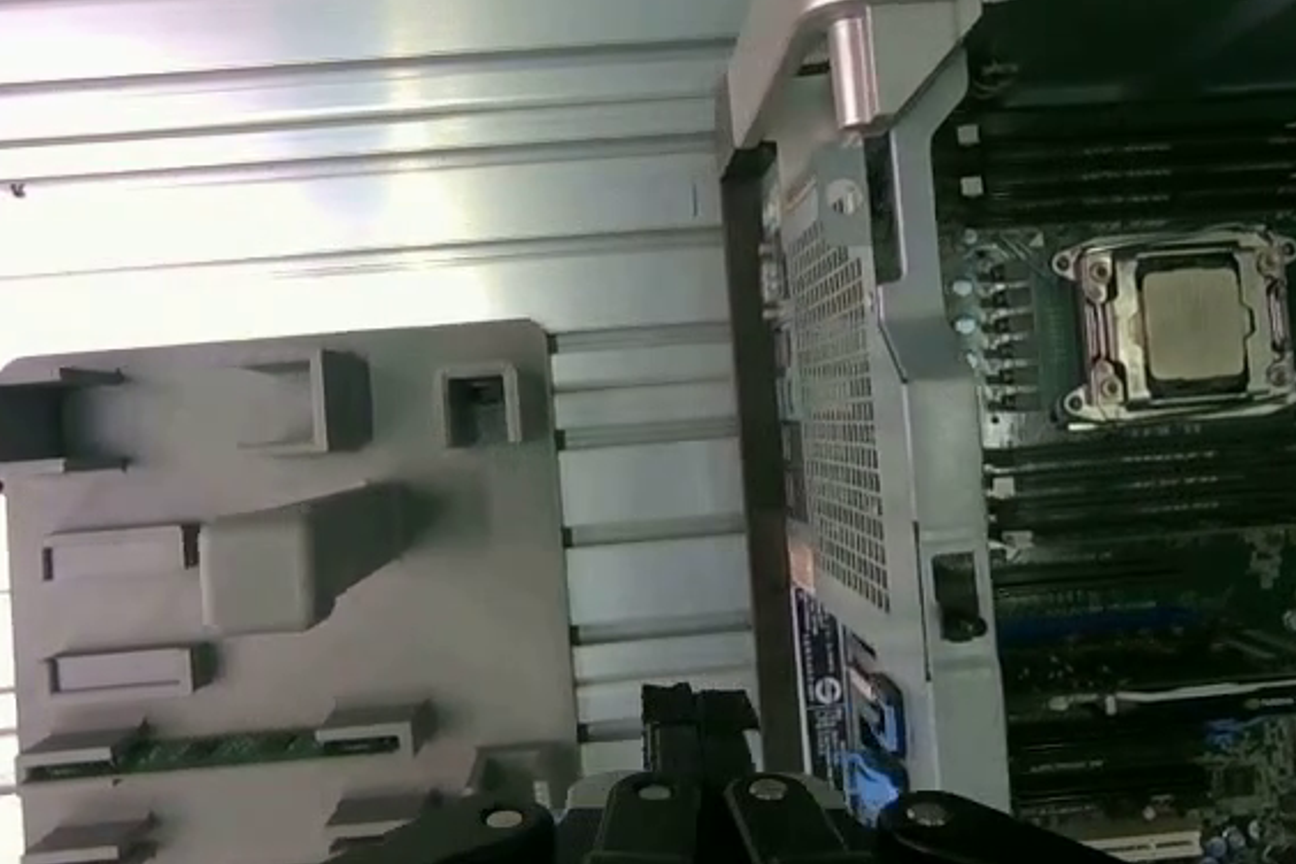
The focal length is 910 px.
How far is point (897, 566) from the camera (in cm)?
22.1
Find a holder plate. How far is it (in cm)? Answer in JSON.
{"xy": [481, 596], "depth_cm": 36.2}
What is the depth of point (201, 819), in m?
0.35
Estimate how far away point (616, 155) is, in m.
0.38
